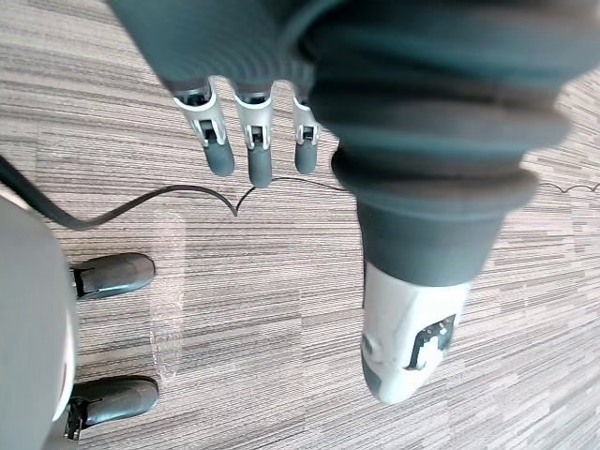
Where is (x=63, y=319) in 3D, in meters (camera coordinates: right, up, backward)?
(-0.150, -0.053, -0.174)

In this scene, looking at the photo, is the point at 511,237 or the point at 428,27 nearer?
the point at 428,27

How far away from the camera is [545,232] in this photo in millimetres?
1226

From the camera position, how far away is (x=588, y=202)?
4.766 ft

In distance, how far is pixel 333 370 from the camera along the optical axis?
0.700 m

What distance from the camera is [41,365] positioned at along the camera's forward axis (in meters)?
0.153

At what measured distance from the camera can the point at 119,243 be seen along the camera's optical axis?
524 mm

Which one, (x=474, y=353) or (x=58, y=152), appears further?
(x=474, y=353)

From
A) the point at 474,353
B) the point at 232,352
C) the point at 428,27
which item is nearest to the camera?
the point at 428,27

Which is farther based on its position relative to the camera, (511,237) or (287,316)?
(511,237)

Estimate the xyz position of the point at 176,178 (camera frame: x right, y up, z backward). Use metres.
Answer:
(-0.253, 0.105, -0.552)

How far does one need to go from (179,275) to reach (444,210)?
581mm

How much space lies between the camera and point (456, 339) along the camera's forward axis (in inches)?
35.88

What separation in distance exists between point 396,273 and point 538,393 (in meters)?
1.499

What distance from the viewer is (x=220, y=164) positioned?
0.520 ft

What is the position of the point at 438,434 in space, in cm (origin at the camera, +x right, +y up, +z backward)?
(39.3, -60.5, -84.9)

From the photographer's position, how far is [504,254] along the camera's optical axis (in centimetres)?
107.1

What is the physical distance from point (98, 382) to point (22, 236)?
0.463 meters

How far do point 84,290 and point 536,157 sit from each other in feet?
5.350

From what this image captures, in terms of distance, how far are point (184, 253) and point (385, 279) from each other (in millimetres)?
558

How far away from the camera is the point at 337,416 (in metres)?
0.697

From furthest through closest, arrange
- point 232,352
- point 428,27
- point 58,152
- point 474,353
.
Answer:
point 474,353, point 232,352, point 58,152, point 428,27

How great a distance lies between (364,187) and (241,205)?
58.4cm
